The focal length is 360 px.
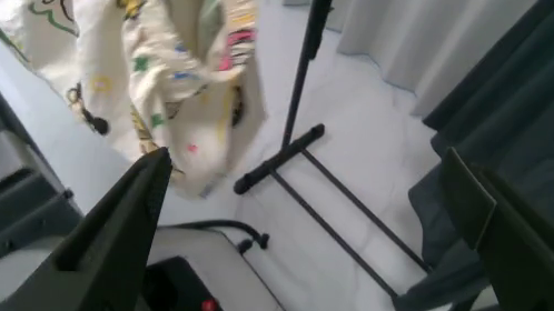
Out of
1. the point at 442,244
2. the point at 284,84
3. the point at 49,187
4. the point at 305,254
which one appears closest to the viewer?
the point at 49,187

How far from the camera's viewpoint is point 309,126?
1.351m

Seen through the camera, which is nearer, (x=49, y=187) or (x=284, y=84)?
(x=49, y=187)

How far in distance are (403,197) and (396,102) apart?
42.8 cm

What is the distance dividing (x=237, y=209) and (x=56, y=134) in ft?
2.143

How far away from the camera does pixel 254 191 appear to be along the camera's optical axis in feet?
3.852

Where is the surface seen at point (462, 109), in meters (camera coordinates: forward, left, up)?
(0.786, -0.408, 0.101)

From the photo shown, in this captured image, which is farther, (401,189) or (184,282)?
(401,189)

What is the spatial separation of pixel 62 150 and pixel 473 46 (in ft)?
4.485

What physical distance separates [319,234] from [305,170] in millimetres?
235

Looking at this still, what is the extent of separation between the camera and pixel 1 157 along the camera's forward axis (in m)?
0.335

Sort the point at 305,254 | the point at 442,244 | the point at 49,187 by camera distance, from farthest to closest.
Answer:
1. the point at 305,254
2. the point at 442,244
3. the point at 49,187

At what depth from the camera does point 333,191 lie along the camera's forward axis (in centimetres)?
120.9

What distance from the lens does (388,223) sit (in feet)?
3.824

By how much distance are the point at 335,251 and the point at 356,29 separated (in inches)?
36.00

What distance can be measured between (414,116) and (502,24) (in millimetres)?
445

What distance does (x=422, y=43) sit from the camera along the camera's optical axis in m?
1.320

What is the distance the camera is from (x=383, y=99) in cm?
146.0

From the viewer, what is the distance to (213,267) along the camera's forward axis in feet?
2.568

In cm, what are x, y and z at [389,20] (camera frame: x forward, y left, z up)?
(140.6, -44.0, 52.4)

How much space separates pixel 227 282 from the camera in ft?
2.512

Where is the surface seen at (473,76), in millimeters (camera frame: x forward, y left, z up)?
(756, -415, 168)
